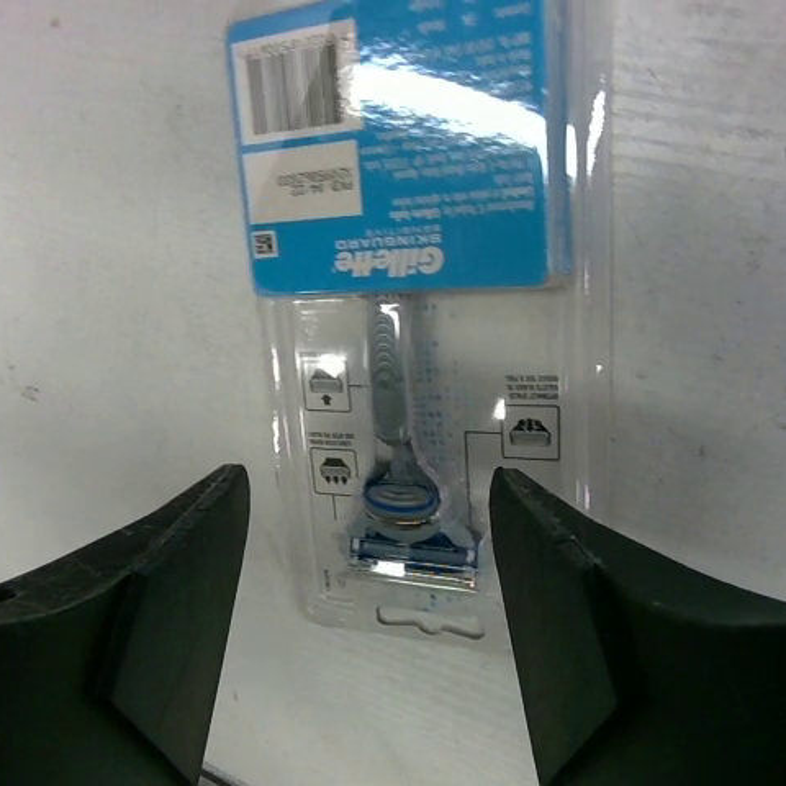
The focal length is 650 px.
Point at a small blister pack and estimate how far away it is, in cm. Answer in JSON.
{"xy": [426, 138], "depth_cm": 14.8}
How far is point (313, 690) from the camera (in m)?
0.23
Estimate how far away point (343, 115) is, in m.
0.15
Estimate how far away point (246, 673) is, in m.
0.25
